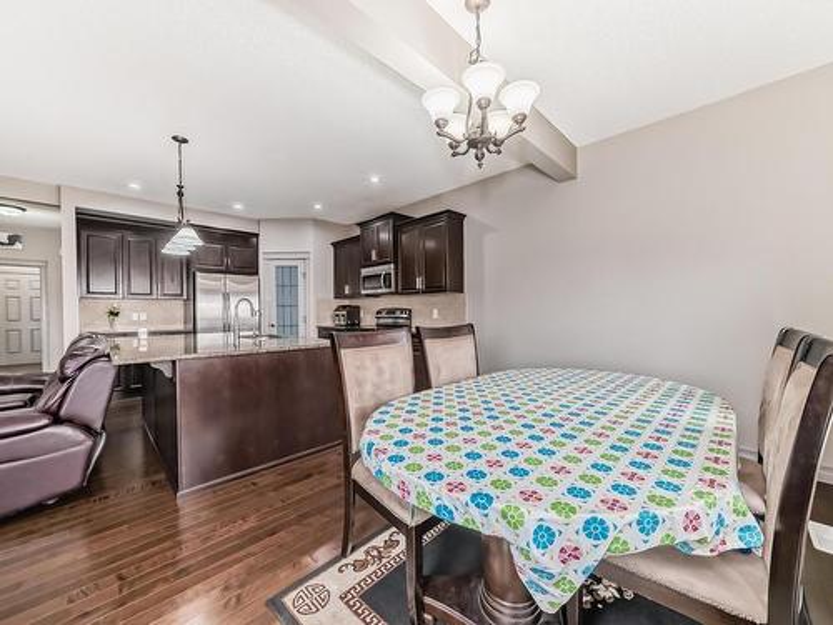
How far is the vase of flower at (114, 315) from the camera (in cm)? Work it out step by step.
Edge pixels: (116, 304), (110, 328)
Actual span: about 32.4 cm
Span in pixels = sqrt((116 - 110)^2 + (328 - 304)^2) = 25 px
Focal length: about 360 px
Depth = focal length * actual span / span in pixels = 360 * 32.4 / 25 = 466.6 cm
